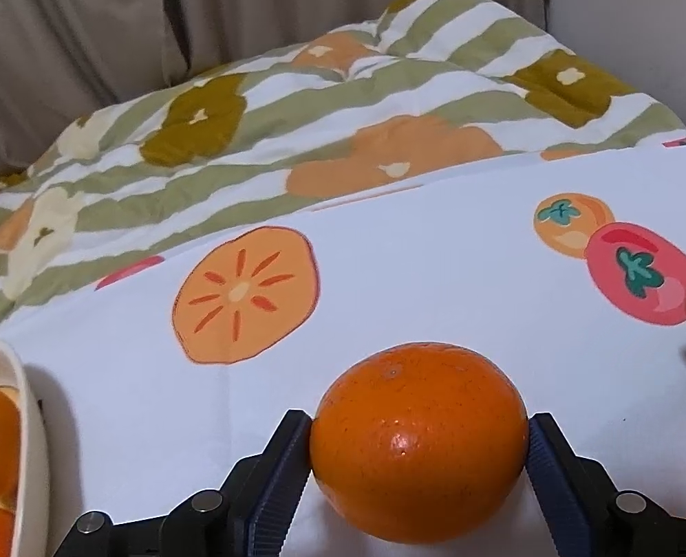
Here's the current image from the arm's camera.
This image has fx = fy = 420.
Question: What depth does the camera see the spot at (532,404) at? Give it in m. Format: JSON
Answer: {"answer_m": 0.14}

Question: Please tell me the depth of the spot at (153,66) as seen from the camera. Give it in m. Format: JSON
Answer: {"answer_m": 0.92}

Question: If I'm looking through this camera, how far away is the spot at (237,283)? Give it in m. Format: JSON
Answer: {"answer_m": 0.21}

